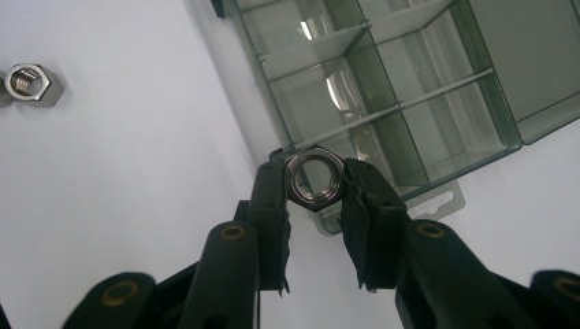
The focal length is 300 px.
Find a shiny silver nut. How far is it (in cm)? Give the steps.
Pixel: (33, 85)
Endpoints: (27, 103), (40, 66)
Span in the image = sqrt((40 - 27)**2 + (103 - 66)**2) = 39 px
Real span ~ 2.2 cm
Distance from the camera = focal length * real span / span in the image = 300 * 2.2 / 39 = 16.9 cm
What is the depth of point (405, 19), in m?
0.18
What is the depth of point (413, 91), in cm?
20.7
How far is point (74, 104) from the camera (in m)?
0.17
